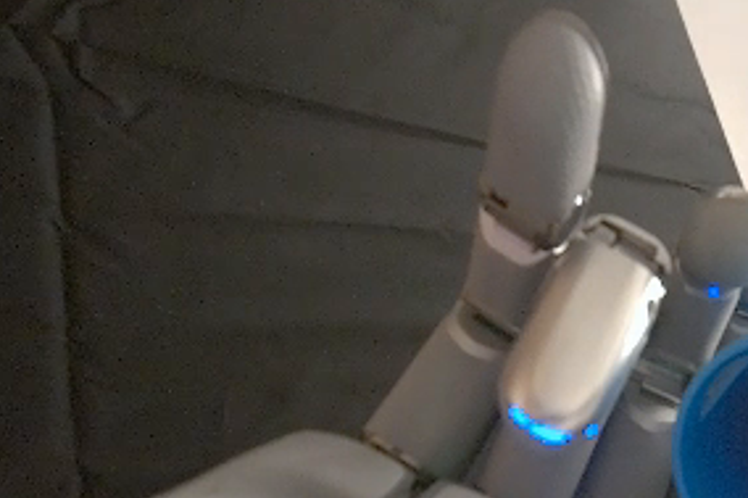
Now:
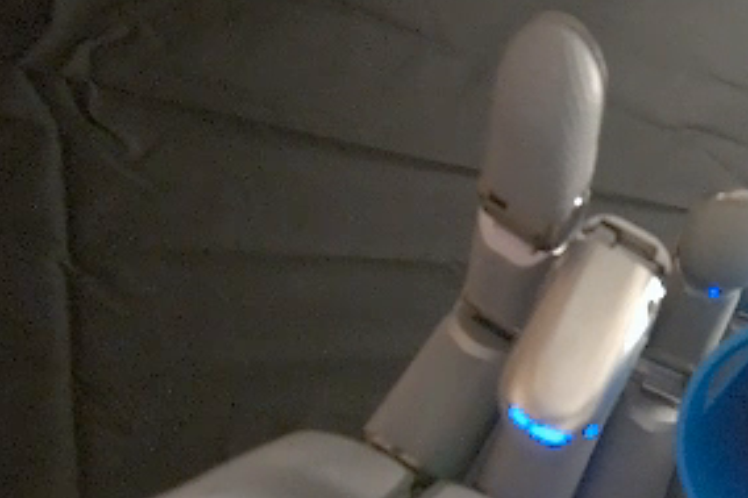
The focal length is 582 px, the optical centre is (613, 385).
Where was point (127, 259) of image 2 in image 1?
[120, 220]
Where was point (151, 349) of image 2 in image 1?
[145, 310]
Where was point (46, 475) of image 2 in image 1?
[42, 433]
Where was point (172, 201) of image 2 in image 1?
[163, 163]
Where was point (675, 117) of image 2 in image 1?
[666, 89]
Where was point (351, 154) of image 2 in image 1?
[341, 119]
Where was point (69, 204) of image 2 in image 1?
[61, 164]
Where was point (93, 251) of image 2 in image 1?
[85, 211]
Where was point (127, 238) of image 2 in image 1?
[119, 199]
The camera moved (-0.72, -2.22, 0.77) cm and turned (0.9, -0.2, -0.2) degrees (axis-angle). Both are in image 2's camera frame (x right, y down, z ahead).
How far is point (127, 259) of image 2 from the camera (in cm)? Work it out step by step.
Match in image 1: (120, 220)
Lens distortion: small, but non-square pixels can throw off triangulation
Depth ≈ 42.0 cm
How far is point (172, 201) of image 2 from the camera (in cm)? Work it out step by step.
Match in image 1: (163, 163)
Lens distortion: small, but non-square pixels can throw off triangulation
Depth ≈ 43.1 cm
